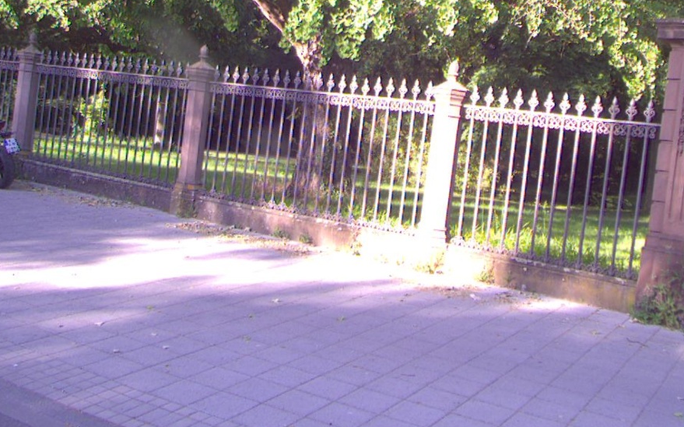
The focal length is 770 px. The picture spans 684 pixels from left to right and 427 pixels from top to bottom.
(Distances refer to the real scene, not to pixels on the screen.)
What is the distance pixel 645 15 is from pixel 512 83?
1103 centimetres

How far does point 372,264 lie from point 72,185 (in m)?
5.40

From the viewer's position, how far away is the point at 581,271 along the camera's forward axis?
25.1 feet

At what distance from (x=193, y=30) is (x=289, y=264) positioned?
839 inches

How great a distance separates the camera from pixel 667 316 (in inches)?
277

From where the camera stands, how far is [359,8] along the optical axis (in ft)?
30.7

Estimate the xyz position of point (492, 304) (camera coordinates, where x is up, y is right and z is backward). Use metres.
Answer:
(-0.81, 1.40, -7.18)

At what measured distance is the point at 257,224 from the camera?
972 centimetres

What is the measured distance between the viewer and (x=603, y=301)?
7489 mm

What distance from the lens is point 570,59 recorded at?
75.4ft

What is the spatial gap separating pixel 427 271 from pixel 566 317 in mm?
1784

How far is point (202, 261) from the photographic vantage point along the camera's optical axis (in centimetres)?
791

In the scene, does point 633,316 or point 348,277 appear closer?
point 633,316

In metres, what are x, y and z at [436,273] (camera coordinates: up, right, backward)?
(-0.62, 1.03, -8.32)

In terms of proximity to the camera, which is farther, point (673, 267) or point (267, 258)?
point (267, 258)

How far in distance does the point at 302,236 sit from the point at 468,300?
8.77ft

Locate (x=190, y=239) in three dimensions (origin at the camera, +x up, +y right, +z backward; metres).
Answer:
(-0.28, -1.74, -8.94)

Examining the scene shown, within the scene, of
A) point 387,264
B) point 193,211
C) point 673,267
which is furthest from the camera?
point 193,211

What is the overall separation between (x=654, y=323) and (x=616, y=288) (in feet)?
1.65

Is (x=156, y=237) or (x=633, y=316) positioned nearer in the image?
(x=633, y=316)

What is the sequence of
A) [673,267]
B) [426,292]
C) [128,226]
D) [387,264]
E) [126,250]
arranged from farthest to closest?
[128,226] > [387,264] > [126,250] > [426,292] > [673,267]

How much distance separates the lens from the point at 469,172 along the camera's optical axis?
8.31 metres

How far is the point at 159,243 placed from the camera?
28.3 feet
